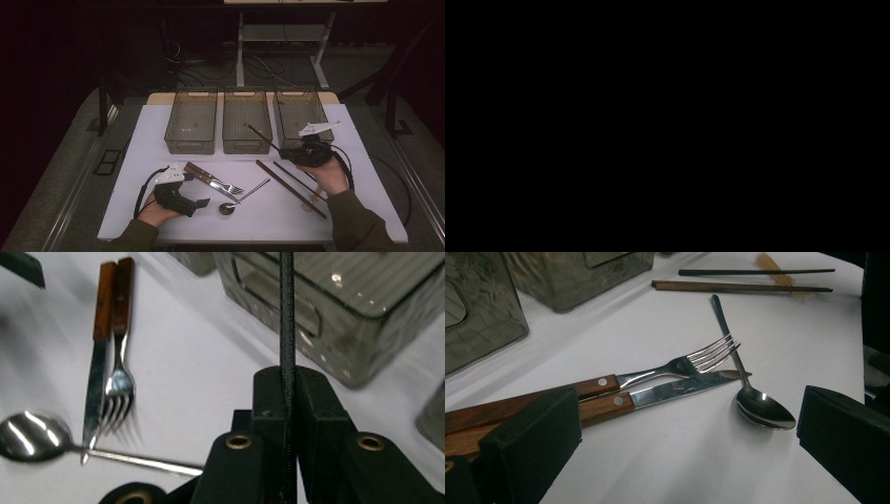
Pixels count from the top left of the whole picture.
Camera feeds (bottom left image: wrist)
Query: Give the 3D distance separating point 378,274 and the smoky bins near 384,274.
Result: 0.5 cm.
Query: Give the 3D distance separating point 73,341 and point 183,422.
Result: 14.5 cm.
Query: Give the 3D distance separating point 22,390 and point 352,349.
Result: 26.7 cm.
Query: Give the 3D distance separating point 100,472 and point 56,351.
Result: 13.3 cm.
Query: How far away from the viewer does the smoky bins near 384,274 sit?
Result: 25.1 cm.
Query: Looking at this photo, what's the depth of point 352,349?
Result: 17.3 cm.
